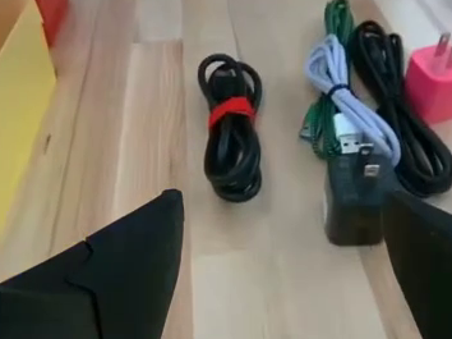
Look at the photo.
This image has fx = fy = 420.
In the camera image, which way should you not move to go from the small plug-in charger block near x=361, y=179 toward the pink plug near x=443, y=70, right or left?
Answer:
left
Seen through the front of a slide of this image, which side holds the small plug-in charger block near x=361, y=179, right or left?
Answer:
right
